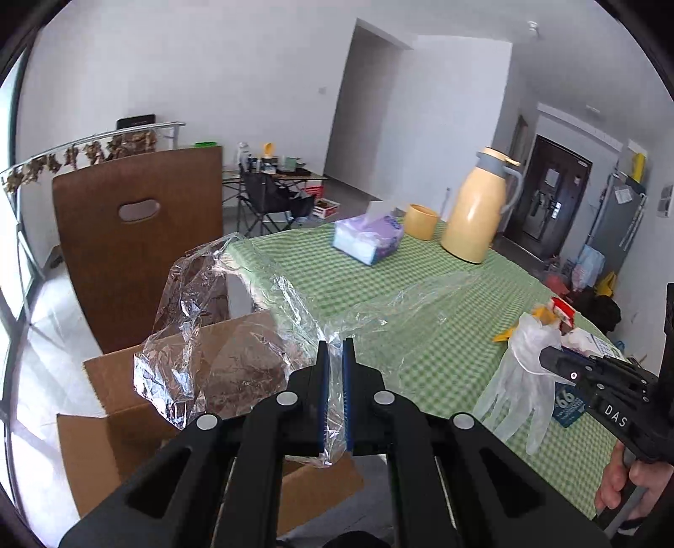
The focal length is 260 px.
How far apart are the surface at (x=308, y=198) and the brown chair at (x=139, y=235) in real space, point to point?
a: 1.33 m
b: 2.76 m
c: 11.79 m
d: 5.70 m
a: 1.33 m
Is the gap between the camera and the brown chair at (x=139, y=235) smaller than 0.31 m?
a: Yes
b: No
b: No
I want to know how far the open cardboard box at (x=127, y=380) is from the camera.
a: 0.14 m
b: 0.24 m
b: 0.24 m
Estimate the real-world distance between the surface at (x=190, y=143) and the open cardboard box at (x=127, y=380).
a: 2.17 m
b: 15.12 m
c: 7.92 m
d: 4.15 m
a: 2.17 m
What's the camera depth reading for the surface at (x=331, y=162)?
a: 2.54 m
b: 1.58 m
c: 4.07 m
c: 4.07 m
